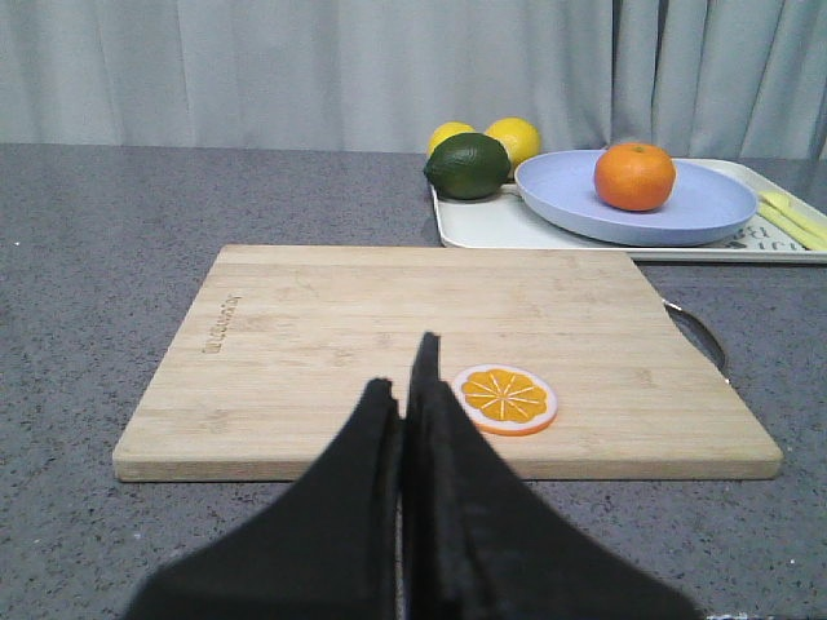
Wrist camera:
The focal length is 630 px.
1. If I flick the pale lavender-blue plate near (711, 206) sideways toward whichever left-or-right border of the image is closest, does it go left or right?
right
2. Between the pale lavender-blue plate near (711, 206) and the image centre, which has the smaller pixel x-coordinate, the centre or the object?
the centre
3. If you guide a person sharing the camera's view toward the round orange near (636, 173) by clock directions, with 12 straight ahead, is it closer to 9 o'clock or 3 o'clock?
3 o'clock
